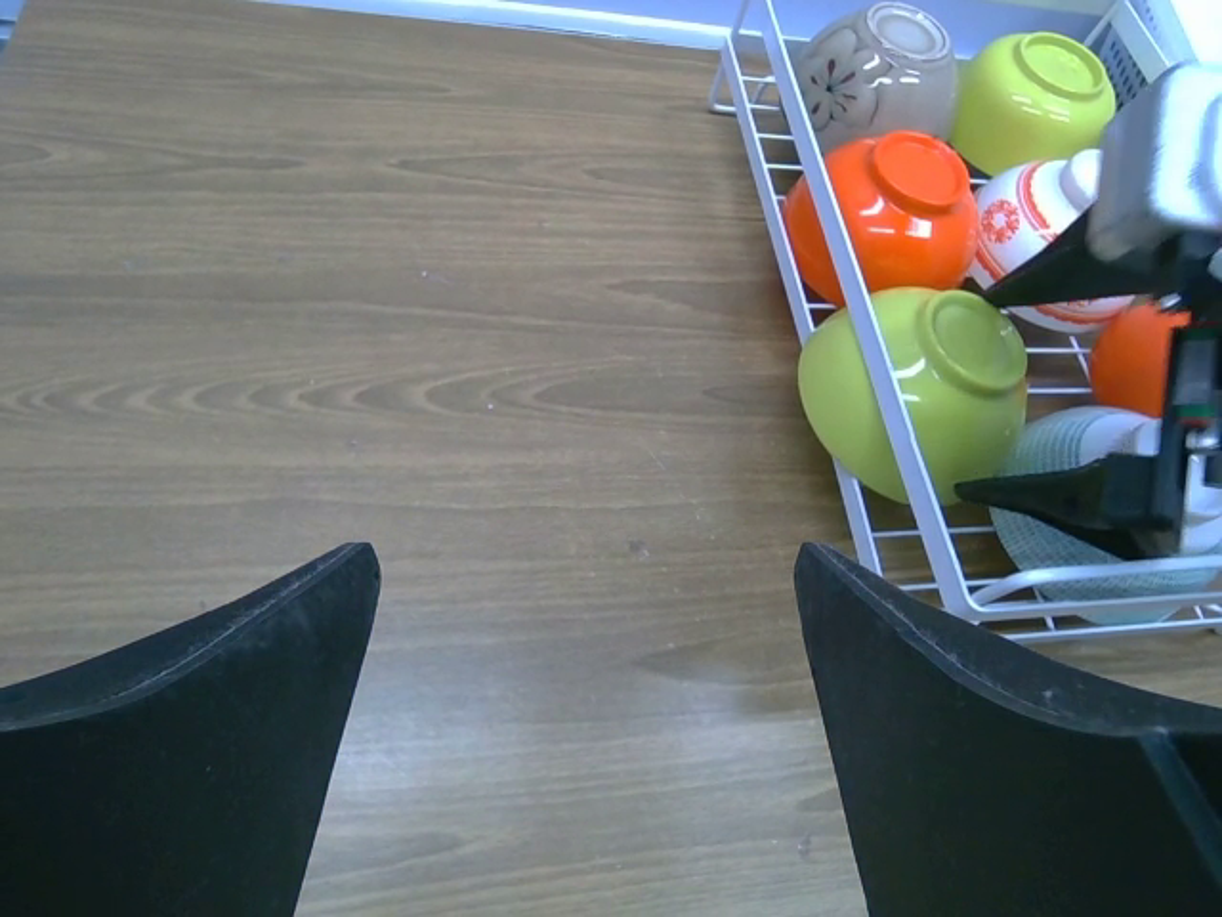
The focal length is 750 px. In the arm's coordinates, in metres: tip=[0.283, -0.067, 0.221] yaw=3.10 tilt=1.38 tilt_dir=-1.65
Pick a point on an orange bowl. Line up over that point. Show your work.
Orange bowl: at (902, 186)
Going straight down, the gripper lands at: (523, 733)
Gap right in the picture: about 0.169 m
Gap up in the picture: about 0.249 m
Picture right, in the arm's axes = (cos(yaw), sin(yaw)) = (cos(3.10), sin(3.10)) = (-0.999, 0.042)
Picture up, in the arm's axes = (-sin(yaw), cos(yaw)) = (-0.042, -0.999)
Move = gap right * picture right + gap up * picture up = 0.169 * (-0.999, 0.042) + 0.249 * (-0.042, -0.999) = (-0.179, -0.242) m
New position = tip + move = (0.283, -0.067) + (-0.179, -0.242) = (0.104, -0.309) m
Length of the move = sqrt((-0.179)^2 + (-0.242)^2) = 0.301 m
Lined up to begin with (within 0.02 m)? 0.301 >= 0.02, so no
